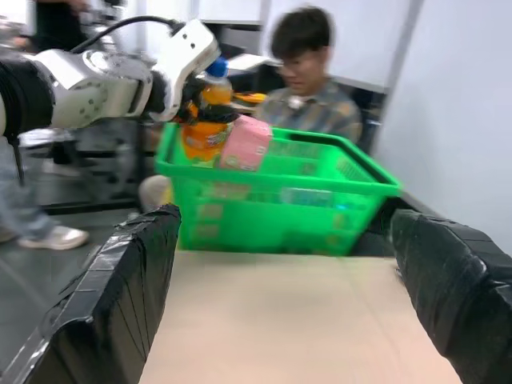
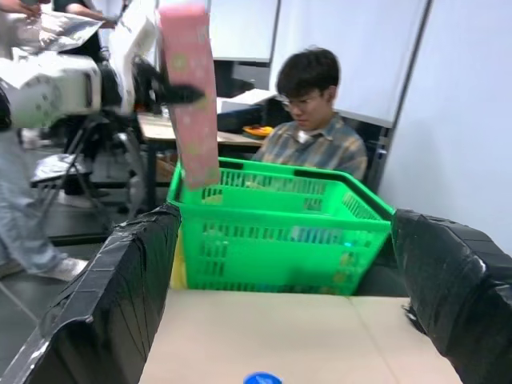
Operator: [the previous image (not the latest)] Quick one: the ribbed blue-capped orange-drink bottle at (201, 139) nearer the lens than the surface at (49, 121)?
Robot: no
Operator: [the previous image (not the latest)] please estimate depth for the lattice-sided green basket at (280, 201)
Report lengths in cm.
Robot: Roughly 55.4 cm.
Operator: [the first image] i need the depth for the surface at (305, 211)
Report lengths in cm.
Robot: Looks like 56.5 cm.
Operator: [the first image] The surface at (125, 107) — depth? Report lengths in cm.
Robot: 33.9 cm, roughly.
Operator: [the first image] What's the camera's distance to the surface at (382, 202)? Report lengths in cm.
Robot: Roughly 57.1 cm from the viewpoint.
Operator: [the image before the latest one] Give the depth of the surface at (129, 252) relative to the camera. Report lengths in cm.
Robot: Depth: 6.6 cm.
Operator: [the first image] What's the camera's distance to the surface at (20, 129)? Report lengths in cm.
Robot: Looks like 26.6 cm.
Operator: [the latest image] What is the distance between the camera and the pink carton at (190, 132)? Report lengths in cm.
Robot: I'd estimate 46.4 cm.
